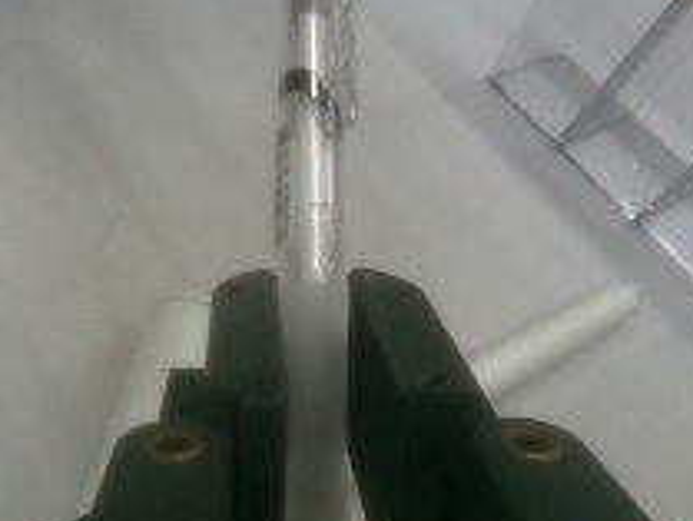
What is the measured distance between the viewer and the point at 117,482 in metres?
0.06

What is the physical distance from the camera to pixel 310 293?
3.57 inches

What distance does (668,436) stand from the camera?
9.10 inches

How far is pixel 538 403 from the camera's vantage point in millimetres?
219

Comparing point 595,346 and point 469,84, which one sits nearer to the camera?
point 595,346

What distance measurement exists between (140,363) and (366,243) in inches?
3.75

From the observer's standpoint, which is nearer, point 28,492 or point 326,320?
point 326,320

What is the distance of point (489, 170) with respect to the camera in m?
0.28

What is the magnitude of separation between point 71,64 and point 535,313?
0.561 feet

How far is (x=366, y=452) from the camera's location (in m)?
0.08

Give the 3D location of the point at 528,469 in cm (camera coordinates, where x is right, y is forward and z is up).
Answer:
(1.6, 6.6, -1.8)

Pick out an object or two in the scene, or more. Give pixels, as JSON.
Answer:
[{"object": "clear click pen", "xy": [310, 97]}]

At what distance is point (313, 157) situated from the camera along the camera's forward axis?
0.329 ft

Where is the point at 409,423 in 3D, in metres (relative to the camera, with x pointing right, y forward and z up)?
(0.006, 0.071, -0.016)

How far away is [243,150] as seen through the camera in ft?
0.77

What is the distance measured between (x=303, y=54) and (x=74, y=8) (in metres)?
0.17

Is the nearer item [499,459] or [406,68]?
[499,459]

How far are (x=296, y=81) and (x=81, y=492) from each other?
0.10 metres
